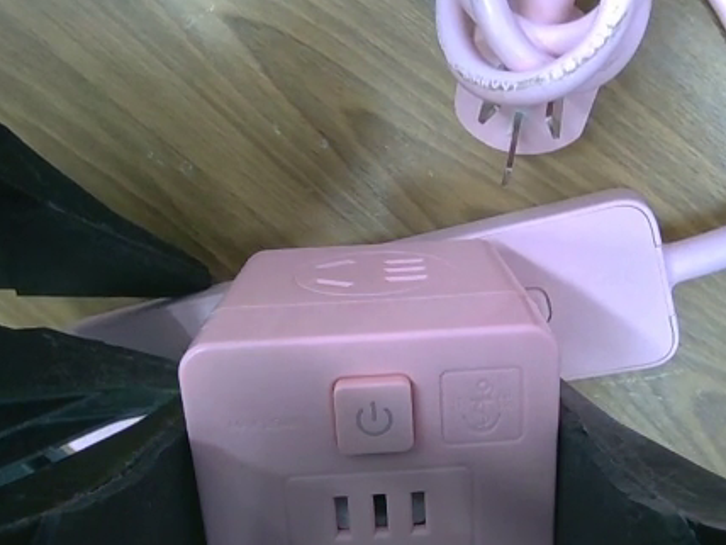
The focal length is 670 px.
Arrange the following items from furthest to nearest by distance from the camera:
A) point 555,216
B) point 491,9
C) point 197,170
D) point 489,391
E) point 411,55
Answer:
point 197,170 → point 411,55 → point 555,216 → point 491,9 → point 489,391

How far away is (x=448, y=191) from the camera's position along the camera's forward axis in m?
0.193

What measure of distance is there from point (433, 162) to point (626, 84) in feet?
0.182

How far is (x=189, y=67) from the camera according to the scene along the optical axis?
0.685 feet

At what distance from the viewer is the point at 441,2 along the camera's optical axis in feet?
0.490

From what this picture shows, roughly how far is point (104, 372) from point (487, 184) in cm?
11.2

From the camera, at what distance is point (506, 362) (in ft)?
0.335

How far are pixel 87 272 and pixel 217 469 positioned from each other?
0.361 ft

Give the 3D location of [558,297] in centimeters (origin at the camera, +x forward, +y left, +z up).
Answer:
(16.6, -4.9, -0.6)

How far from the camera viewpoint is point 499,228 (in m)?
0.168

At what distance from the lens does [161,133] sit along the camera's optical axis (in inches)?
8.60

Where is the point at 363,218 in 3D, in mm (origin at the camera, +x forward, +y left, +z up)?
(204, -1, 16)

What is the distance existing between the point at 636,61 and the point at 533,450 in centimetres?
11.1

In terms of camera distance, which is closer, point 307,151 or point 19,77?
point 307,151

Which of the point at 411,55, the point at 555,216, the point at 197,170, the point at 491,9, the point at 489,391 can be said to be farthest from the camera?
the point at 197,170

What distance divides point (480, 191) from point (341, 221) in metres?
0.044

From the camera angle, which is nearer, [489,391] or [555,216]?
[489,391]

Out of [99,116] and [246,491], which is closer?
[246,491]

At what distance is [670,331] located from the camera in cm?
15.9

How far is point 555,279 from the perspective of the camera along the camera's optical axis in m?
0.164

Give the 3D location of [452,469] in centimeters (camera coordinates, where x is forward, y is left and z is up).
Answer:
(10.6, -1.4, -3.2)

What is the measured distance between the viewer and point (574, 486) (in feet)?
0.321

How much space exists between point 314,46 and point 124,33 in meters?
0.063
